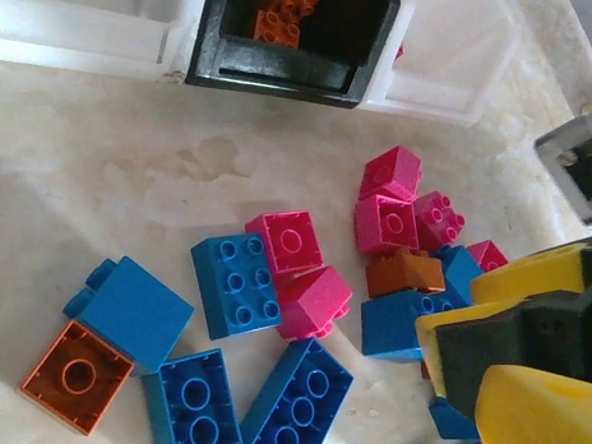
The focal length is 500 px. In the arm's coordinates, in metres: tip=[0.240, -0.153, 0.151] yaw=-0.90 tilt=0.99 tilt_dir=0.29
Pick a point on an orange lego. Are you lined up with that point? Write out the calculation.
Orange lego: at (77, 379)
Spot straight below the gripper: (68, 410)
Offset right in the image ≈ 0.002 m
Offset up in the image ≈ 0.012 m
Image right, in the arm's axes = (cos(yaw), sin(yaw)) = (cos(-0.90), sin(-0.90)) = (0.622, -0.783)
Image up, in the arm's axes = (-sin(yaw), cos(yaw)) = (0.783, 0.622)
Move = offset right · image right + offset up · image up = 0.002 · (0.622, -0.783) + 0.012 · (0.783, 0.622) = (0.011, 0.006) m
New position = tip + move = (0.240, -0.153) + (0.011, 0.006) = (0.251, -0.147) m
Length of the move = √(0.011² + 0.006²) = 0.013 m
Lined up (within 0.02 m)? 0.013 < 0.02, so yes
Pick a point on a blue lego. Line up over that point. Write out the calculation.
Blue lego: at (125, 306)
Spot straight below the gripper: (68, 410)
Offset right in the image ≈ 0.014 m
Offset up in the image ≈ 0.039 m
Image right, in the arm's axes = (cos(yaw), sin(yaw)) = (cos(-0.90), sin(-0.90)) = (0.622, -0.783)
Image up, in the arm's axes = (-sin(yaw), cos(yaw)) = (0.783, 0.622)
Move = offset right · image right + offset up · image up = 0.014 · (0.622, -0.783) + 0.039 · (0.783, 0.622) = (0.039, 0.013) m
New position = tip + move = (0.240, -0.153) + (0.039, 0.013) = (0.279, -0.140) m
Length of the move = √(0.039² + 0.013²) = 0.041 m
Already lined up (within 0.02 m)? 0.041 ≥ 0.02, so no
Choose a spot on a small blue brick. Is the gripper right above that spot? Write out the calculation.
Small blue brick: at (234, 274)
Spot straight below the gripper: (68, 410)
Offset right in the image ≈ 0.068 m
Offset up in the image ≈ 0.063 m
Image right, in the arm's axes = (cos(yaw), sin(yaw)) = (cos(-0.90), sin(-0.90)) = (0.622, -0.783)
Image up, in the arm's axes = (-sin(yaw), cos(yaw)) = (0.783, 0.622)
Move = offset right · image right + offset up · image up = 0.068 · (0.622, -0.783) + 0.063 · (0.783, 0.622) = (0.092, -0.014) m
New position = tip + move = (0.240, -0.153) + (0.092, -0.014) = (0.332, -0.167) m
Length of the move = √(0.092² + (-0.014)²) = 0.093 m
Lined up (within 0.02 m)? 0.093 ≥ 0.02, so no
